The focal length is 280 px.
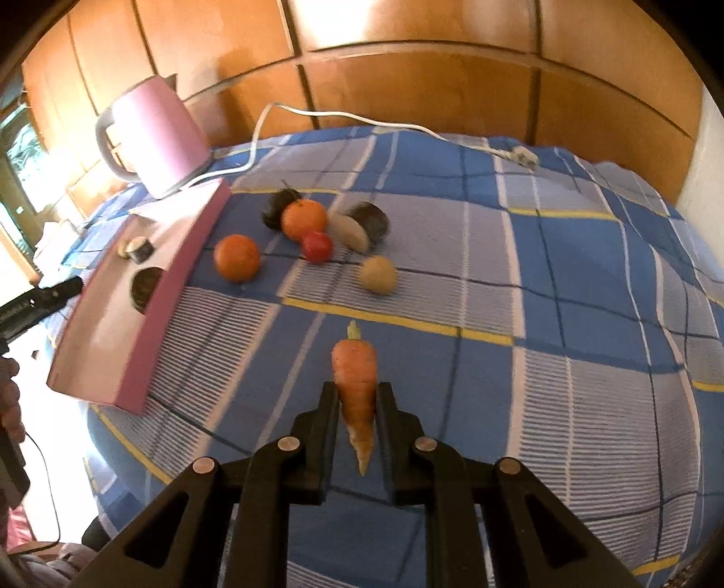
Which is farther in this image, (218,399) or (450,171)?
(450,171)

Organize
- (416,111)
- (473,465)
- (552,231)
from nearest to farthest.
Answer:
(473,465) → (552,231) → (416,111)

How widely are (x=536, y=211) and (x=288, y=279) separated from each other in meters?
0.245

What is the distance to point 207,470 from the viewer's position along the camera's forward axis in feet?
0.198

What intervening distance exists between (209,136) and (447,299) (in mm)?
645

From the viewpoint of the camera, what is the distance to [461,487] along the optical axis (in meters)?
0.056

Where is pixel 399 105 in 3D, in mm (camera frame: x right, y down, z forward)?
(72, -348, 359)

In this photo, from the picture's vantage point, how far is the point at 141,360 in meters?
0.161

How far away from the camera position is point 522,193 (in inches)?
8.99

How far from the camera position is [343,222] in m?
0.206

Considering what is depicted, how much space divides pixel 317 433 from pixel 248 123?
60.6cm

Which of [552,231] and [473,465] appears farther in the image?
[552,231]

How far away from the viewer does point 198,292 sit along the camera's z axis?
220 mm

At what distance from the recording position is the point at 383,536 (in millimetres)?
101

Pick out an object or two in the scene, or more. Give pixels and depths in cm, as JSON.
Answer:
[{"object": "red fruit", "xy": [318, 247], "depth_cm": 20.8}, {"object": "tray", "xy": [181, 253], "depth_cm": 21.8}, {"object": "carrot", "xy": [355, 385], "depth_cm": 11.1}, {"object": "loose plug", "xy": [521, 156], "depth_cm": 26.1}]

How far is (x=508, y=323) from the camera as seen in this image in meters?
0.164

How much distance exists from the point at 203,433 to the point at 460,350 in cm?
16.7

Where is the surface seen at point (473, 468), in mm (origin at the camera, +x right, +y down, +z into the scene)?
(34, 44, 67)
